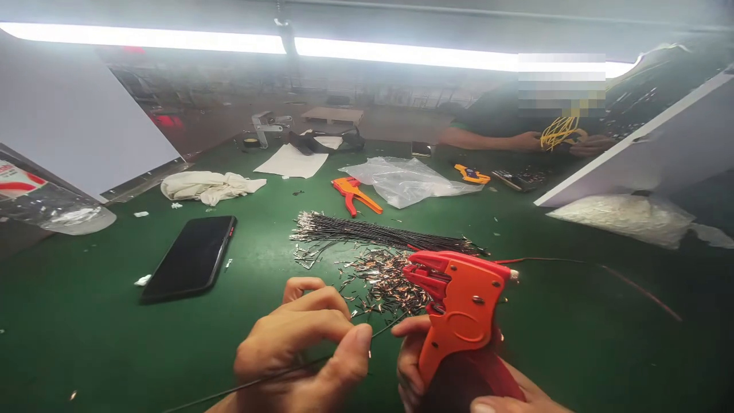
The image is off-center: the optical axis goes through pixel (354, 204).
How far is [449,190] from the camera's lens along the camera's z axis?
0.454 metres

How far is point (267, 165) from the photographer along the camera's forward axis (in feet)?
1.768

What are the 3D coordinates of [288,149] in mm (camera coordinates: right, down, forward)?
(-231, -256, 631)

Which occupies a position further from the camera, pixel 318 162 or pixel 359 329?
pixel 318 162

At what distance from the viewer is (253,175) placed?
488 mm

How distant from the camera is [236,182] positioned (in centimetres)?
41.5

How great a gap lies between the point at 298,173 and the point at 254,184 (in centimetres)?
12.2

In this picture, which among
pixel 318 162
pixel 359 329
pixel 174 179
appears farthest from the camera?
pixel 318 162

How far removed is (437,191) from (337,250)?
0.314 meters

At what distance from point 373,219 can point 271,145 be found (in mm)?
585

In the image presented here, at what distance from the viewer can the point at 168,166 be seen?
499 mm

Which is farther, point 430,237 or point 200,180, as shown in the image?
point 200,180

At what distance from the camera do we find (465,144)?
0.718 meters

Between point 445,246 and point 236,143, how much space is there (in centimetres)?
74.5

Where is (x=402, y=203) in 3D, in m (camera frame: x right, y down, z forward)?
(0.106, -0.005, 0.403)

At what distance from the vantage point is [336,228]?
13.43 inches

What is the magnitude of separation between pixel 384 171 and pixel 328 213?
0.630 ft

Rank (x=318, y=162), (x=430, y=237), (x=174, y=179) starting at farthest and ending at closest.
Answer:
1. (x=318, y=162)
2. (x=174, y=179)
3. (x=430, y=237)

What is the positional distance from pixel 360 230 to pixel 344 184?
0.180 meters

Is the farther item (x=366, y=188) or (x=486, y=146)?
(x=486, y=146)

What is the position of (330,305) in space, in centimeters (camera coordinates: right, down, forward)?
(-1.9, 10.5, 14.1)

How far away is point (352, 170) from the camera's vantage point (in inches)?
19.31

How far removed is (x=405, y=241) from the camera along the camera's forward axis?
320mm
